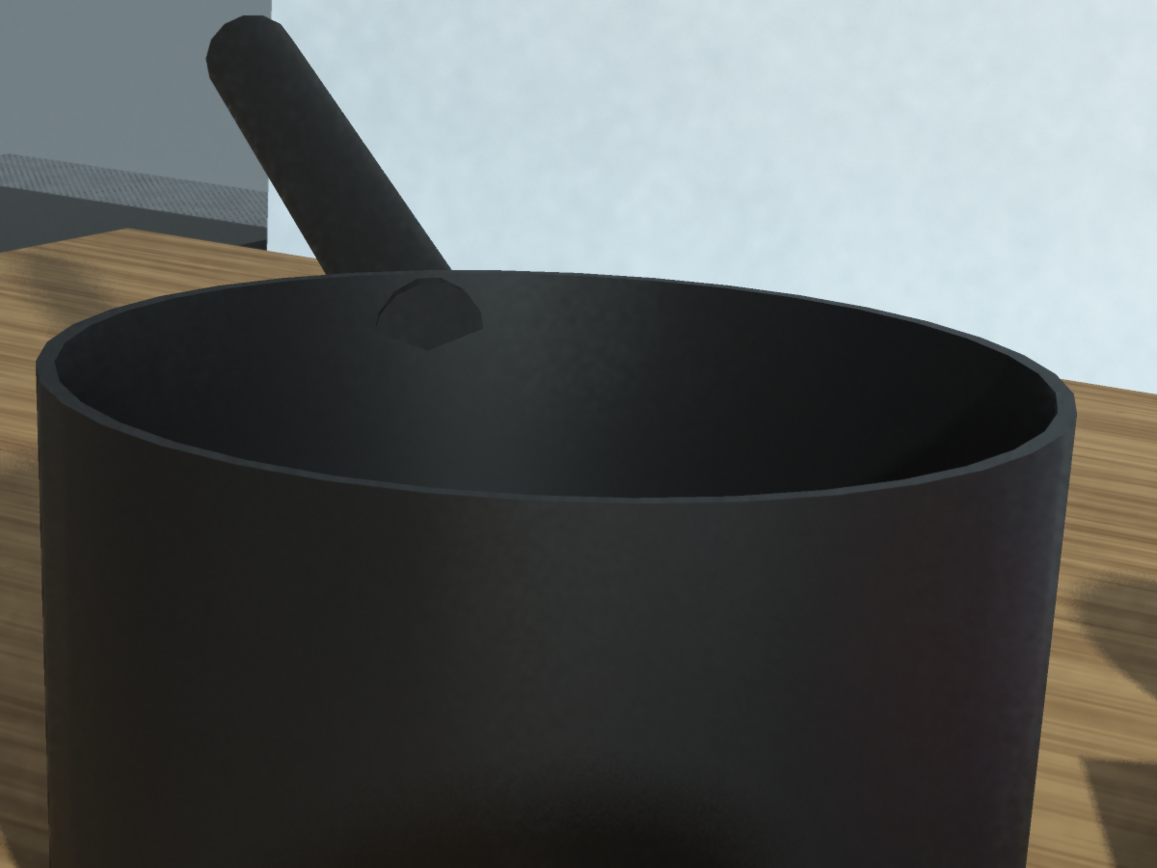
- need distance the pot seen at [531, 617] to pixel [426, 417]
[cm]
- about 16.4 cm
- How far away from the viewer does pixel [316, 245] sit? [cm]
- about 61.2 cm
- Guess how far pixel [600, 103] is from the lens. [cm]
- about 114.0 cm
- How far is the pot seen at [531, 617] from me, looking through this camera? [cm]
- about 41.7 cm
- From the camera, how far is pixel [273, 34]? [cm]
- about 70.4 cm
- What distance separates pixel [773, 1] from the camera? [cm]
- about 109.3 cm
